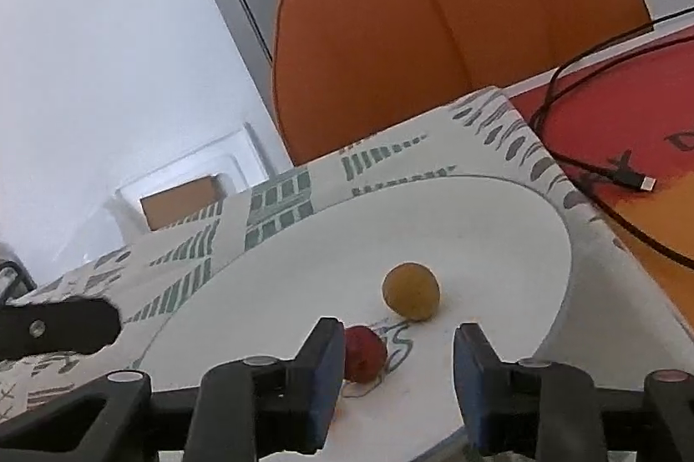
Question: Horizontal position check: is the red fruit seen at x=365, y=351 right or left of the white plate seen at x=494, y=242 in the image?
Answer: Left

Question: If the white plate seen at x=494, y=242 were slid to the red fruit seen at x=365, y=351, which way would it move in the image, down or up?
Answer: Down

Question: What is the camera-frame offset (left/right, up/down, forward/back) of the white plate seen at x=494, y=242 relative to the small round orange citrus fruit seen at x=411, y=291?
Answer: Right 3.8 cm / up 2.2 cm / forward 0.5 cm

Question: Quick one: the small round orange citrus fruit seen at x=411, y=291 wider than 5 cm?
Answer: No

